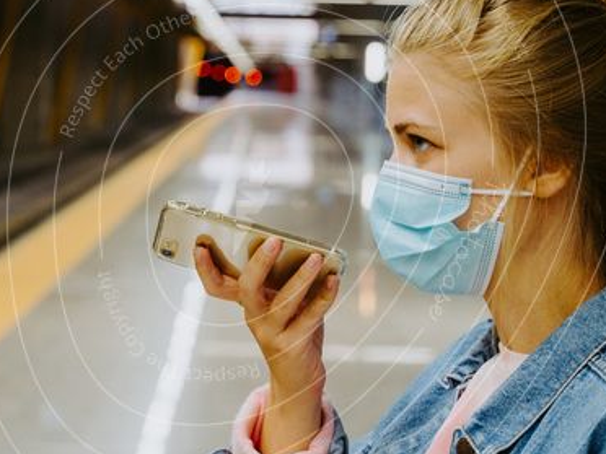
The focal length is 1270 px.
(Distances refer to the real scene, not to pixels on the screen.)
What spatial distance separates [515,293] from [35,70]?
1630 centimetres

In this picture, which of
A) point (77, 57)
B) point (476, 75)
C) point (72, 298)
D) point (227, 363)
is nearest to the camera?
point (476, 75)

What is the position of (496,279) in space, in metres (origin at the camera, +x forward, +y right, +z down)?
(1.41, 0.21, 0.06)

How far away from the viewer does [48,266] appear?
7.66 meters

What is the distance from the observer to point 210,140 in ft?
54.6

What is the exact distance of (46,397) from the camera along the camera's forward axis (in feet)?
16.6

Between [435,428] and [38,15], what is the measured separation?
1403cm

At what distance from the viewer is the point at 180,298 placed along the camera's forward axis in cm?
761

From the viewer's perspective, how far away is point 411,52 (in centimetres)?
127

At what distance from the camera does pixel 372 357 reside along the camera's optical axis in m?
6.02

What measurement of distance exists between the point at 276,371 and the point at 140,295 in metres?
6.11

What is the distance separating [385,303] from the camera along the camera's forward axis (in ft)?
23.7

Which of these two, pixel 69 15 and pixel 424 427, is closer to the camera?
pixel 424 427

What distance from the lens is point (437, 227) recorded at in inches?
56.7

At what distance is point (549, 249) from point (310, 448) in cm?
33

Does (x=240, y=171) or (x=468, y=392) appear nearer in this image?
(x=468, y=392)

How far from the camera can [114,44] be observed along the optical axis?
59.2 ft

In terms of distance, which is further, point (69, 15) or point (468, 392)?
point (69, 15)

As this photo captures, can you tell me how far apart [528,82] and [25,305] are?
222 inches

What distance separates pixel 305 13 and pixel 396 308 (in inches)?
91.7

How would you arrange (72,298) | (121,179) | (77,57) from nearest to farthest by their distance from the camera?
(72,298), (121,179), (77,57)

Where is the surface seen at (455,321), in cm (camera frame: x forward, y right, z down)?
(687, 82, 51)

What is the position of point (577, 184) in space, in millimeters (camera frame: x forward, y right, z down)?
(1326, 284, -44)
